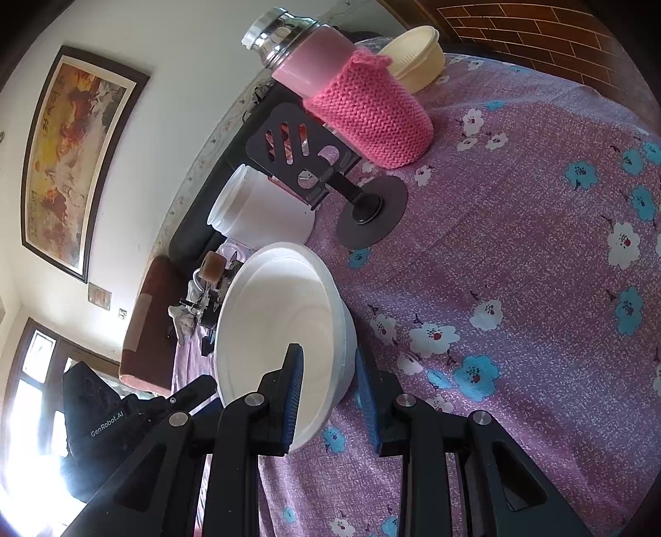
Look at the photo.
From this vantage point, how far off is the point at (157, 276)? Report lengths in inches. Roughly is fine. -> I'd estimate 60 inches.
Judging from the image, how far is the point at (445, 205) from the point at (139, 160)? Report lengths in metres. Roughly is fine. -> That's roughly 1.80 metres.
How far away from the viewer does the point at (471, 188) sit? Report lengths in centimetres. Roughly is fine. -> 15 centimetres from the camera.
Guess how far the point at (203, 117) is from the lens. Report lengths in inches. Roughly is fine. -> It's roughly 44 inches from the lens.
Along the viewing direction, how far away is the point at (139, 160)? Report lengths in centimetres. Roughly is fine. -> The depth is 116 centimetres.
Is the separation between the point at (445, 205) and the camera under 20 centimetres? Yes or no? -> yes
